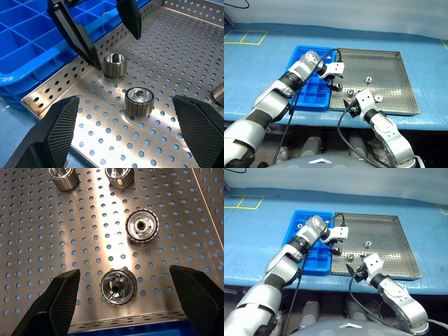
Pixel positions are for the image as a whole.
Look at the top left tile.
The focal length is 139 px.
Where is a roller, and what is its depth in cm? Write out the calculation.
Pixel: (115, 64)
Edge pixels: (103, 65), (127, 65)
Span in pixels = 127 - 103 = 24 px
Real span ≈ 3.8 cm
Distance = focal length · real span / span in pixels = 139 · 3.8 / 24 = 22.0 cm
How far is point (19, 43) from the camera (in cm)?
22.6
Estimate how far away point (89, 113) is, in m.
0.19
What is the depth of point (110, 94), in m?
0.21
